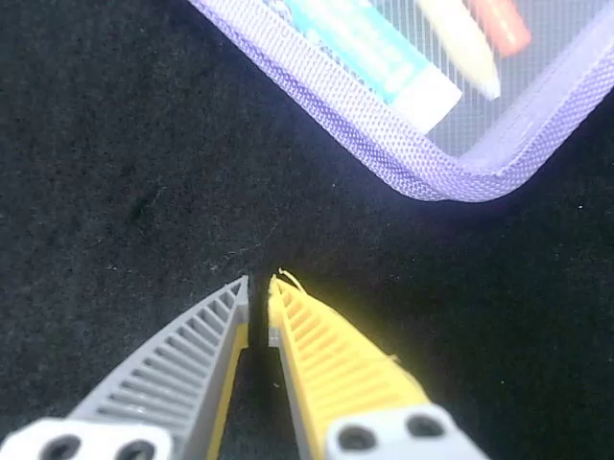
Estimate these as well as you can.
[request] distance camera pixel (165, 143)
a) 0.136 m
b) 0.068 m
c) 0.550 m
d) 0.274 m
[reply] a
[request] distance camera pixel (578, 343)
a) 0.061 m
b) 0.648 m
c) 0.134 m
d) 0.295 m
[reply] c
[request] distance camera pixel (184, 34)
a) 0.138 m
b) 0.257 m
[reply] a
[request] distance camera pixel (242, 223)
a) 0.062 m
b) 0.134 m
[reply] b
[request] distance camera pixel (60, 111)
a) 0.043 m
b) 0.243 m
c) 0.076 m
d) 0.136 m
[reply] d
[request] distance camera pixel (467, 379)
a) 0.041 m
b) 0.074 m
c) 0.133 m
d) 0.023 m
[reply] c
